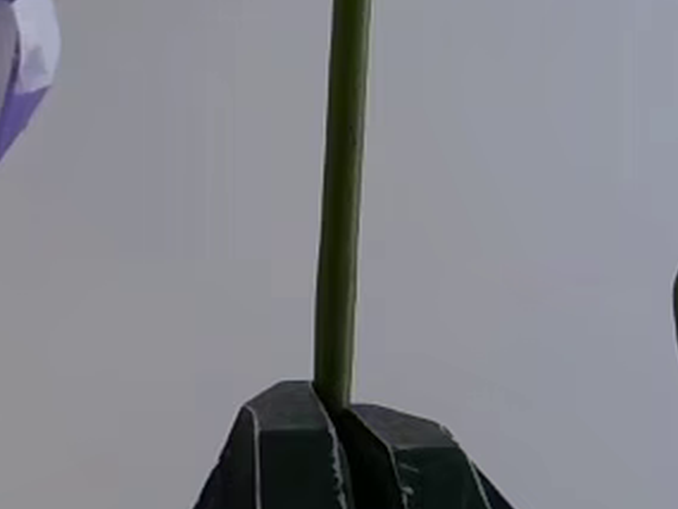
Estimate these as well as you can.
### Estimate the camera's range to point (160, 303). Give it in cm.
65.9 cm

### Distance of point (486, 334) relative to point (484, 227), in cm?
7.4 cm

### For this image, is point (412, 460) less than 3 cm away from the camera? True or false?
False

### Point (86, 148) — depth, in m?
0.663 m

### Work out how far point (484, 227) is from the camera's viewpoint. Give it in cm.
67.0 cm

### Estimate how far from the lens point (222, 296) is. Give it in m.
0.670 m

